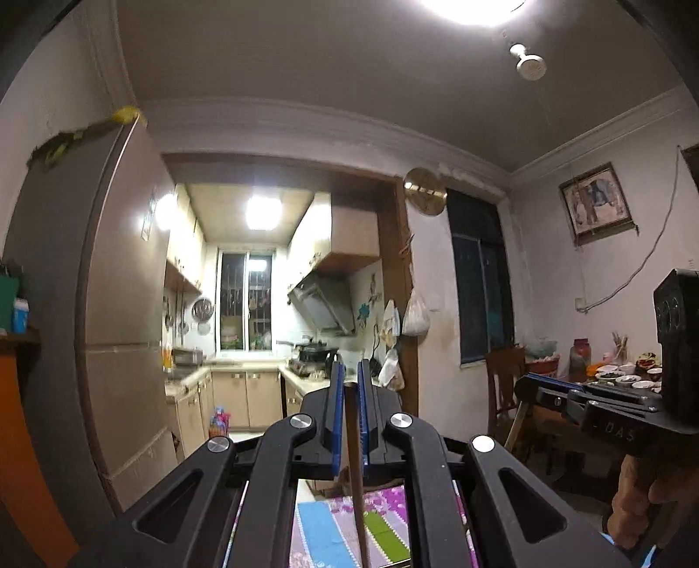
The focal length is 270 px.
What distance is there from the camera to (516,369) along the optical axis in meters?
1.732

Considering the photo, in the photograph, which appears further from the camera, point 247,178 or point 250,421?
point 250,421

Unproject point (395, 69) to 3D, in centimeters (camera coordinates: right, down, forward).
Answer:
(26.7, -129.5, 109.6)

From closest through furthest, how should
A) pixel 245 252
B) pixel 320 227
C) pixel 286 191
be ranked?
pixel 320 227
pixel 286 191
pixel 245 252

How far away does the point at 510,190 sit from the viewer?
214.8 centimetres

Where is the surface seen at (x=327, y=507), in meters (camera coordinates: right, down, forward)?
(-0.051, 0.497, 0.492)

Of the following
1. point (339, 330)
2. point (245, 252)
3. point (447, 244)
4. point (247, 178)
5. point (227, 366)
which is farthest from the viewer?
point (245, 252)

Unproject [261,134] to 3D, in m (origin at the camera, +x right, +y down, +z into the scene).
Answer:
(-0.522, -0.977, 1.338)

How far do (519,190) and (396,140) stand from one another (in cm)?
136.9

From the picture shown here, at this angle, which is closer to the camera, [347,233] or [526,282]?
[347,233]

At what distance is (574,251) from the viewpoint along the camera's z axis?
1.572 metres

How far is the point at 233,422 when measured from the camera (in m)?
2.580

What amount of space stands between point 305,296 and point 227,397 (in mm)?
1424

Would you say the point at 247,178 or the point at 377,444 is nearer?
the point at 377,444

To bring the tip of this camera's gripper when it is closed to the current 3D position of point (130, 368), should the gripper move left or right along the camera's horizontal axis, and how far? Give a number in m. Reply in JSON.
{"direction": "left", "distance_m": 0.703}

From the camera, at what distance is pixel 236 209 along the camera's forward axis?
2.407 metres

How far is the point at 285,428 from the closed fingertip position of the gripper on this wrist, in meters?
0.061

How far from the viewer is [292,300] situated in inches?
132.67

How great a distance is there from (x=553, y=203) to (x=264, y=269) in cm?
345.8

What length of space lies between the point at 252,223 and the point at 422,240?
1.950 m

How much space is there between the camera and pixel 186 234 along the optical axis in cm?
209.6

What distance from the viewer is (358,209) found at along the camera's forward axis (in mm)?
1826

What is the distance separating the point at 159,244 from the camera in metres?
0.897

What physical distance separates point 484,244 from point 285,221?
2.035m

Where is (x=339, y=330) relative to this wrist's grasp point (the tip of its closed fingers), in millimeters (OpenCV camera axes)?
(-80, 271, 2332)

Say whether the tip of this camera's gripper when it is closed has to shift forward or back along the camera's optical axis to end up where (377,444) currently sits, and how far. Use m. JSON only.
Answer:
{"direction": "back", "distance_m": 0.059}

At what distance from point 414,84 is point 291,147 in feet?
2.812
